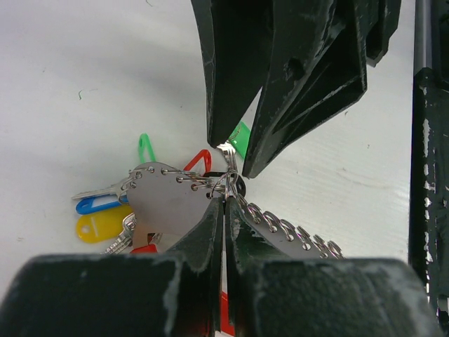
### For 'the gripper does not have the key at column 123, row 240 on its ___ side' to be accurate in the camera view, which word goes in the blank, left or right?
right

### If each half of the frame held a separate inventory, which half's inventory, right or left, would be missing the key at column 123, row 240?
right

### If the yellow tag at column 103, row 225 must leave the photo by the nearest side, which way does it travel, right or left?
left

